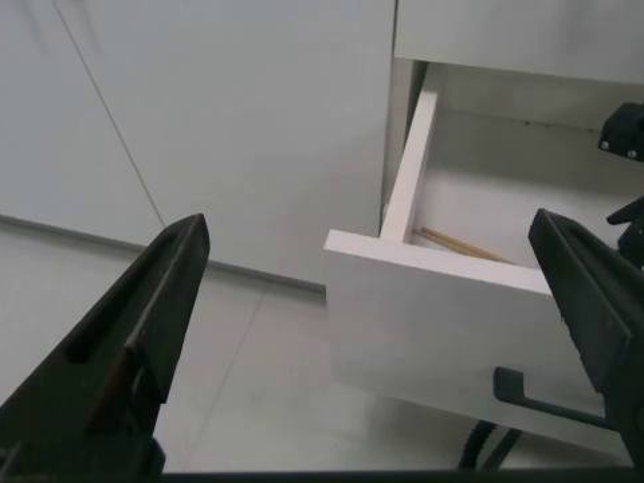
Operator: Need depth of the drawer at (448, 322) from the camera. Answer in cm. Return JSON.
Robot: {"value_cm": 30.6}
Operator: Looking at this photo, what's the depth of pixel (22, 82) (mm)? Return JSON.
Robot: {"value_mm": 603}
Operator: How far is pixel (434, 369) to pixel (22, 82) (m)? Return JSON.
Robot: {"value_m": 0.637}
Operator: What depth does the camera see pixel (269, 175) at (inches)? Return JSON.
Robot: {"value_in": 23.7}
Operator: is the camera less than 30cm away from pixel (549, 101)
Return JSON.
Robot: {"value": false}
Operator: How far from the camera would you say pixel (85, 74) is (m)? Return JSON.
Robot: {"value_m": 0.560}
